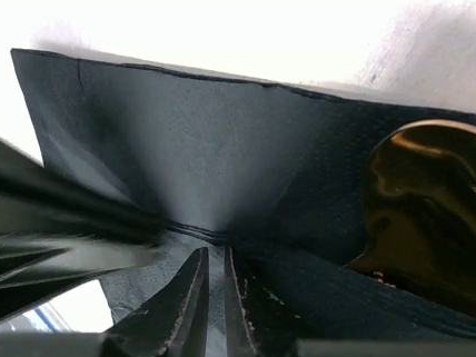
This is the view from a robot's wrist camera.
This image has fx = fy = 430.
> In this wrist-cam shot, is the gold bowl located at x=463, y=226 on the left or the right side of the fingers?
right
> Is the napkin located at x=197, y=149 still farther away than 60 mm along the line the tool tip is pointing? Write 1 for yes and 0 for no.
0
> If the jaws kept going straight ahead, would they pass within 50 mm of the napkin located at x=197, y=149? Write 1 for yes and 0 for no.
1
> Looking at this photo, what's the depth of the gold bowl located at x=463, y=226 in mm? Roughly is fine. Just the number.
97
